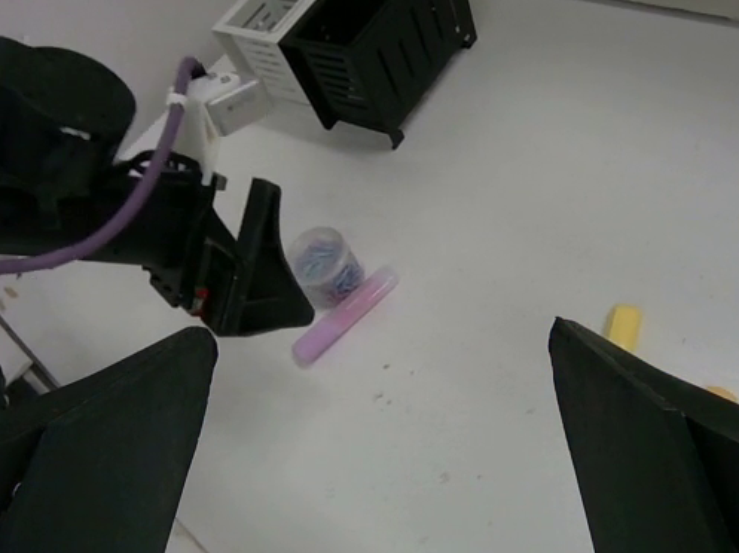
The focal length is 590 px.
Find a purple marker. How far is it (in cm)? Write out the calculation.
Pixel: (336, 321)
Edges: (296, 359), (393, 271)
Apparent span = √((393 - 296)² + (359 - 271)²) = 131 px
Real span ≈ 12.1 cm
Depth = focal length · real span / apparent span = 590 · 12.1 / 131 = 54.5 cm
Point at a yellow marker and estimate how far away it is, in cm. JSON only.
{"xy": [625, 321], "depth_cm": 45.5}
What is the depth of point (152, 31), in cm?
81.1
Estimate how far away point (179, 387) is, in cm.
12.5
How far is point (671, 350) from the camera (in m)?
0.45
